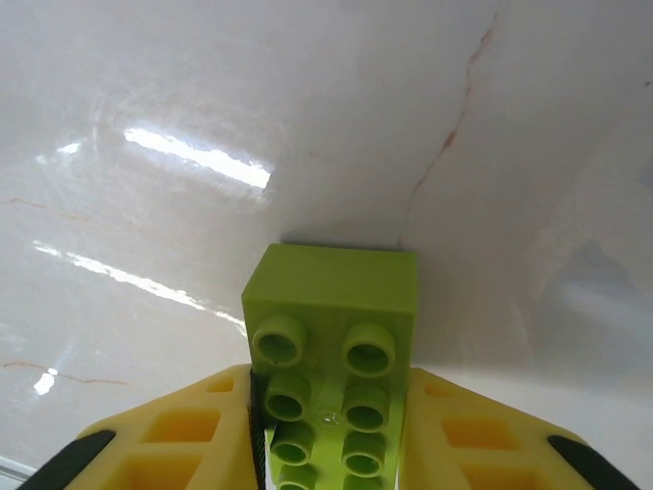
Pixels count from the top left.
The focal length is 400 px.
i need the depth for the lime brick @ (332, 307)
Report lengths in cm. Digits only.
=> 7.0
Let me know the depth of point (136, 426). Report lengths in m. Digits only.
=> 0.065
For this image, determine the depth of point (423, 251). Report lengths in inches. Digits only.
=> 3.3
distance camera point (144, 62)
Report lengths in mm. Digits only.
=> 75
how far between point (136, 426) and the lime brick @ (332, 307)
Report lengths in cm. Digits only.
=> 3.8
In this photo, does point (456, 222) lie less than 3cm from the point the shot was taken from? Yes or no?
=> No
